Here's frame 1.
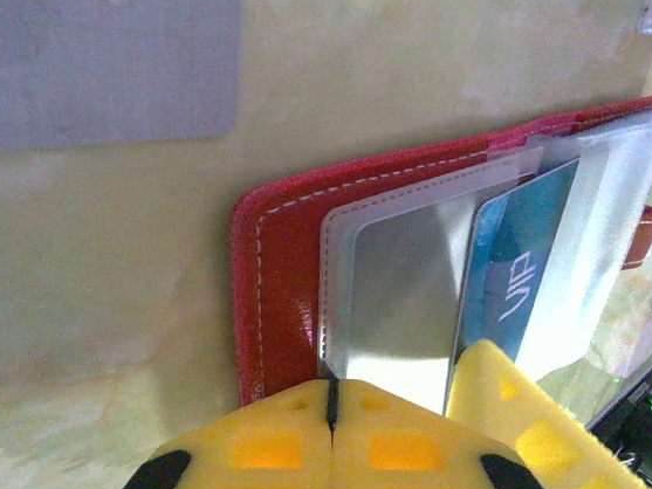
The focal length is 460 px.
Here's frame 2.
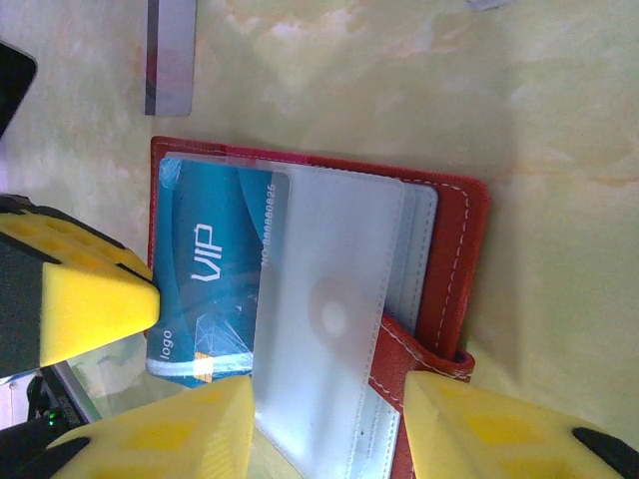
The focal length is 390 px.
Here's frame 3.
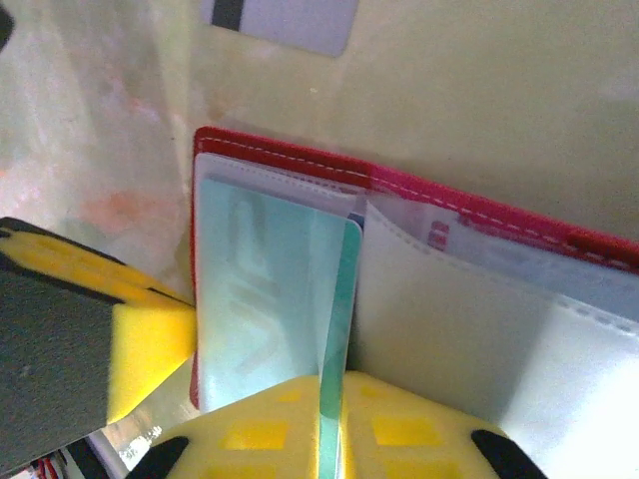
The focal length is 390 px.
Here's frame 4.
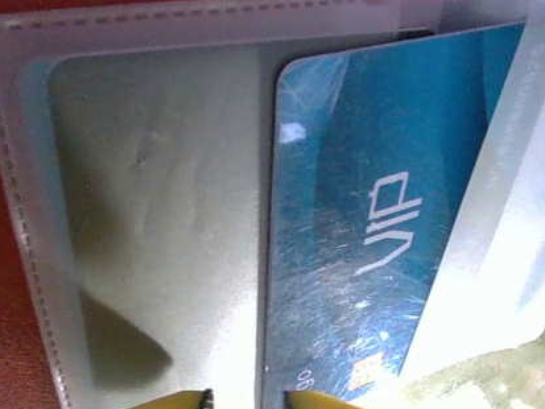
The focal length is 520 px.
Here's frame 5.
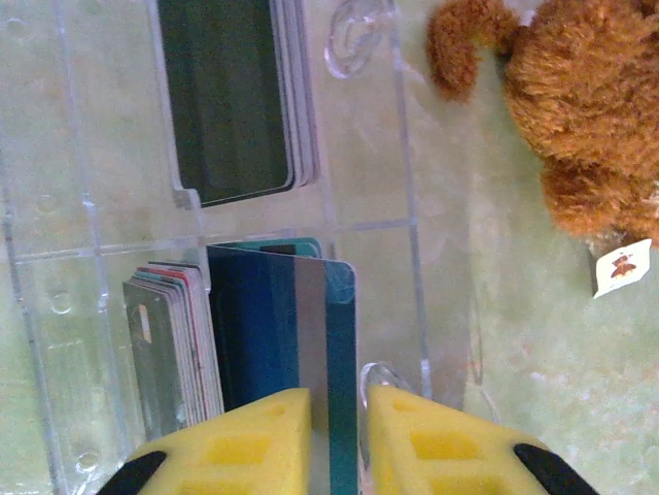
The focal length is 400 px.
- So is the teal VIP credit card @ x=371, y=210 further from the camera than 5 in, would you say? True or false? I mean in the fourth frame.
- False
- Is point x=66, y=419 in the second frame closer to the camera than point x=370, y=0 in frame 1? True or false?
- False
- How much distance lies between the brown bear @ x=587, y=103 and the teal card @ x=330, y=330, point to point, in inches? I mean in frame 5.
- ~7.0 in
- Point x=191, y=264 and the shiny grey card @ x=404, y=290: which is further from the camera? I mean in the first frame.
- The shiny grey card @ x=404, y=290
